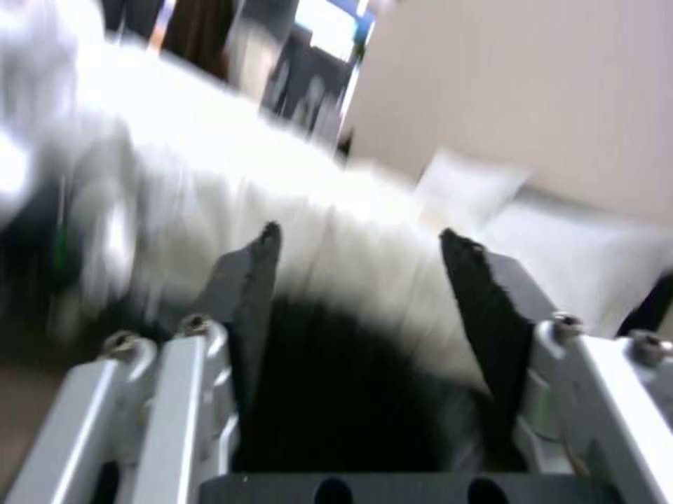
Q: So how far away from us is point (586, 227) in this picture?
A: approximately 1.376 metres
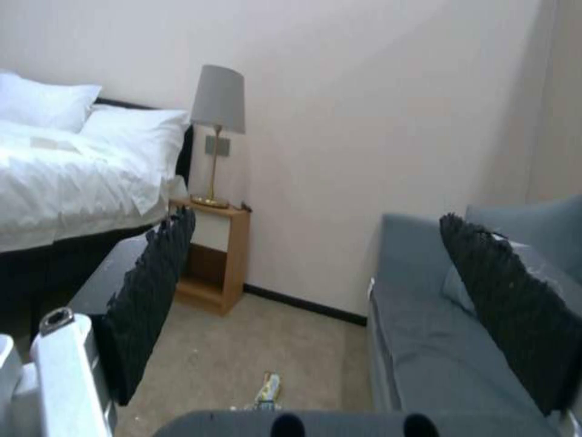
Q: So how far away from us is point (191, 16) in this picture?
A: approximately 1.954 metres
